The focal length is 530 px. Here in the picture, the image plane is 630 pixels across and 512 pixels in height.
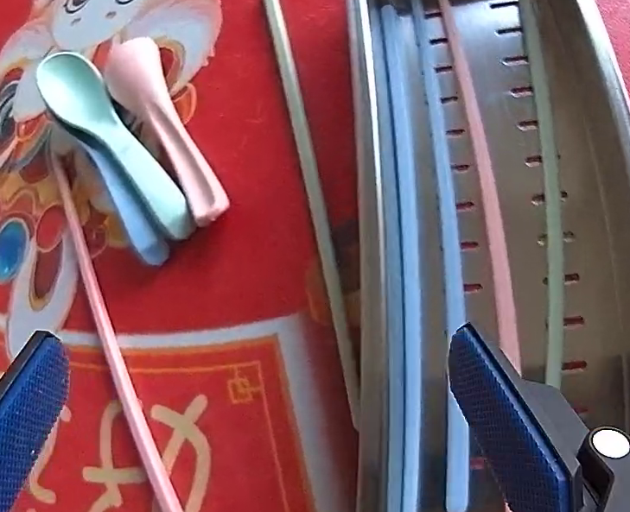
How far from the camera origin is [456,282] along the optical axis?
0.19 m

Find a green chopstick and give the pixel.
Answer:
(307,162)

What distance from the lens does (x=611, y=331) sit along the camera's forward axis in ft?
0.55

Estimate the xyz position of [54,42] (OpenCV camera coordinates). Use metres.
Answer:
(-0.181, -0.148, 0.321)

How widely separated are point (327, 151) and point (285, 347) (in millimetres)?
84

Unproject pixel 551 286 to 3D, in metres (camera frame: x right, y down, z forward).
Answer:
(0.085, 0.012, 0.179)

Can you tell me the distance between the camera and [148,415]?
22.0 cm

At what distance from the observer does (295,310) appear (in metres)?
0.21

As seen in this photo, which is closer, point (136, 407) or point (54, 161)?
point (136, 407)

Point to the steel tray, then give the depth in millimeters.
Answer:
[618,109], 149 millimeters

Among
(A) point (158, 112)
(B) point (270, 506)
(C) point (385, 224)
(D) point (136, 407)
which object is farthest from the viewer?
(A) point (158, 112)

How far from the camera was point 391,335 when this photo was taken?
0.16m

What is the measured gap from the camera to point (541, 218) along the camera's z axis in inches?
7.38

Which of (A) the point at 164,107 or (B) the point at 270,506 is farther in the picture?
(A) the point at 164,107

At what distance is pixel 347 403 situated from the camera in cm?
19.5

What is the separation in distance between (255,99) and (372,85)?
82mm

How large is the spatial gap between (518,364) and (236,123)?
0.17 metres

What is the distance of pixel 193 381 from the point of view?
8.58 inches

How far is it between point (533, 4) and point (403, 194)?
0.11m

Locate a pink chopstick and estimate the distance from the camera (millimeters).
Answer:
(118,370), 225 millimeters
